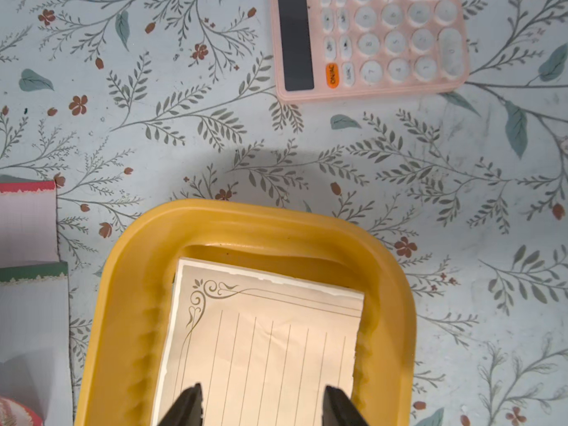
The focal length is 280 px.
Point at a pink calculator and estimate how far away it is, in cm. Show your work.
Location: (351, 47)
Endpoints: (274, 51), (465, 39)
Span in the image = sqrt((465 - 274)^2 + (51 - 39)^2) = 191 px
True span: about 14.1 cm
Distance from the camera = focal length * true span / span in the image = 280 * 14.1 / 191 = 20.7 cm
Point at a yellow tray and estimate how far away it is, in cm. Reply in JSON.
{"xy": [129, 309], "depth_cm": 16.5}
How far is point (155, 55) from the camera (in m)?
0.231
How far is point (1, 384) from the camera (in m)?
0.214
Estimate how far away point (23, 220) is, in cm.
22.3
